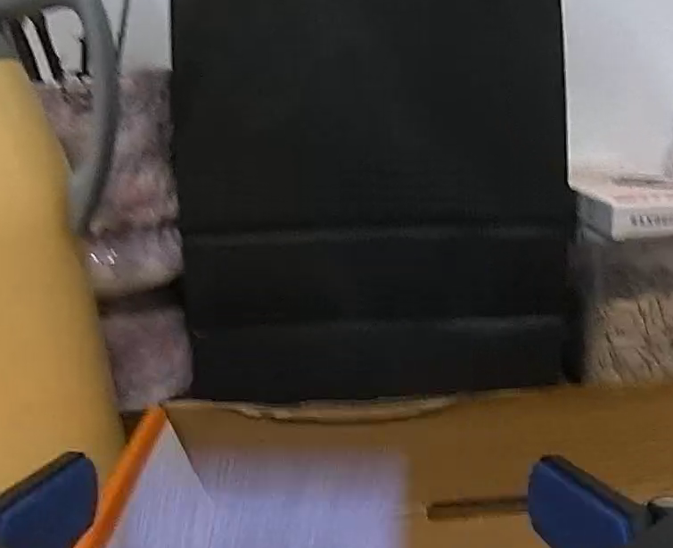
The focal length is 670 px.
Give the depth of the spot at (279, 169) relative to the camera. Answer in centimetres. A rough figure will do.
Answer:
42 centimetres
Farther one, the spot at (381, 447) or the spot at (381, 365)?
Answer:
the spot at (381, 365)
What depth would a depth sensor at the camera report for the spot at (617, 136)? Answer in centimetres. A rough figure will do.
Answer:
52 centimetres
Any idea how far the spot at (233, 380) is from the spot at (151, 129)? Answer in centimetres. A rough figure will do.
Answer:
18 centimetres
What's the 3D distance the spot at (381, 365) to the spot at (381, 447)? Answer in centimetres. A rough figure will do.
Answer:
13 centimetres
Work out how far the spot at (233, 380) is from the camera's viewpoint. Answer in centimetres. A rough figure will do.
Answer:
45 centimetres
Tell me the distance from the viewpoint to the spot at (593, 316). Answer in centimetres. A rough figure will do.
Answer:
43 centimetres
